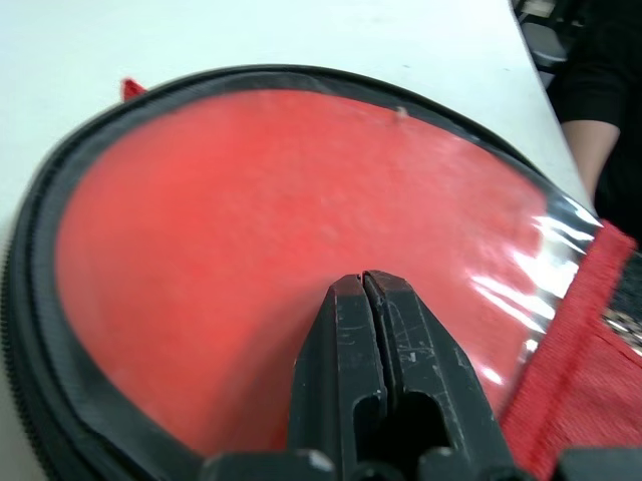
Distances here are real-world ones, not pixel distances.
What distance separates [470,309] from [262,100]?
10.3 cm

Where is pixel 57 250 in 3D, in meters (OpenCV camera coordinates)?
(-0.060, 0.002, 0.090)

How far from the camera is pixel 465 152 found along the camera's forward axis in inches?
6.40

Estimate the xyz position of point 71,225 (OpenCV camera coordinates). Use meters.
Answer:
(-0.060, -0.004, 0.095)

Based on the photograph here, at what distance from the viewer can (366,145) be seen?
0.482ft

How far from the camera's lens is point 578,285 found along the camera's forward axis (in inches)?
4.91

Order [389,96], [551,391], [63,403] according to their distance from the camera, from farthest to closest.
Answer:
[389,96] > [551,391] > [63,403]

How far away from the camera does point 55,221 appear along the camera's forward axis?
0.094 meters

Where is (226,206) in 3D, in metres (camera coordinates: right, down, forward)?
(-0.028, -0.011, 0.117)

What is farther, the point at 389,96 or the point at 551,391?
the point at 389,96

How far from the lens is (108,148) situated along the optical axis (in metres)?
0.113

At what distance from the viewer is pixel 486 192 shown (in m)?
0.148

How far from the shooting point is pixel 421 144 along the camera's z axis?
0.157m

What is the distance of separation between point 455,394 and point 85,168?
105mm

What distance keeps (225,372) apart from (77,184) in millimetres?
62

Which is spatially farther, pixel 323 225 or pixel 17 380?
pixel 323 225

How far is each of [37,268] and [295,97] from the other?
0.107 metres

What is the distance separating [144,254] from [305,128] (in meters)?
0.074

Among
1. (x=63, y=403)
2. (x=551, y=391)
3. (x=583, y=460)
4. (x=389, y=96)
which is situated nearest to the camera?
(x=583, y=460)

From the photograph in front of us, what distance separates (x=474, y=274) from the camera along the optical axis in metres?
0.120

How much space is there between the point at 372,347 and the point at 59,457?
5.5 centimetres

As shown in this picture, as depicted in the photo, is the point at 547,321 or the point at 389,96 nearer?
the point at 547,321

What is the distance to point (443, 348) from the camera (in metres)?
0.068
